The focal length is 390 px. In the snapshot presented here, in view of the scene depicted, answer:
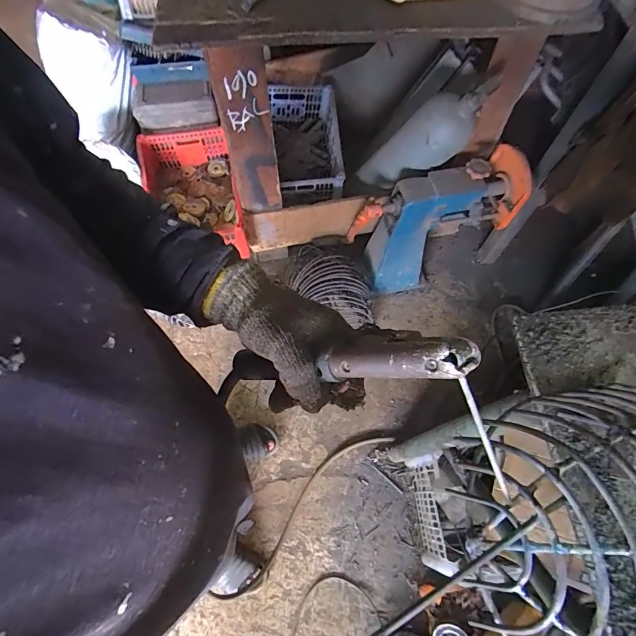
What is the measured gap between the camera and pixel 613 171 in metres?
0.883

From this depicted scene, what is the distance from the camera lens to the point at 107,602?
0.195m

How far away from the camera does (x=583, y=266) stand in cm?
132.2

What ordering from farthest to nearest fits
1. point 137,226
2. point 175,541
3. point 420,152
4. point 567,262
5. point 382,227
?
point 567,262 → point 382,227 → point 420,152 → point 137,226 → point 175,541

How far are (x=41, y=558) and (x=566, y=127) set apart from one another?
132.3 centimetres

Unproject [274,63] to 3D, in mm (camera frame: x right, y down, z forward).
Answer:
(-178, -1040, 1654)

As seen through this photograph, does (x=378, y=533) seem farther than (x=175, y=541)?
Yes

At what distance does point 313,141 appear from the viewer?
1.466m

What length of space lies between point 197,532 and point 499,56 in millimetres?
1061

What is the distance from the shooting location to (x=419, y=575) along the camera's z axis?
1.038 meters

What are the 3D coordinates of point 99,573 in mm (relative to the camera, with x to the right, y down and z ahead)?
(-111, 130, 192)

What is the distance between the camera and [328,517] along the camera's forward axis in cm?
110.6

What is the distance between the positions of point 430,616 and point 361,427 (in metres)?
0.509

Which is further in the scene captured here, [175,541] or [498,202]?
[498,202]

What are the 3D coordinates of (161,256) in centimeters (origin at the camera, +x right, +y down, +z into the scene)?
(-13.0, -5.0, 32.8)

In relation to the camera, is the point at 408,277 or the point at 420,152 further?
the point at 408,277

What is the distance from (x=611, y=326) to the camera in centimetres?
39.3

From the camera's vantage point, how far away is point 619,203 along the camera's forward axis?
102.1cm

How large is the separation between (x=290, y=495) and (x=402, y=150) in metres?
1.047

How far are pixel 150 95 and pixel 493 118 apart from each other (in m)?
1.050

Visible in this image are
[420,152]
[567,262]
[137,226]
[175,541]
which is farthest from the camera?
[567,262]

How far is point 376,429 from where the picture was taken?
1.213 meters

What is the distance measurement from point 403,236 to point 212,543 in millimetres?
1019
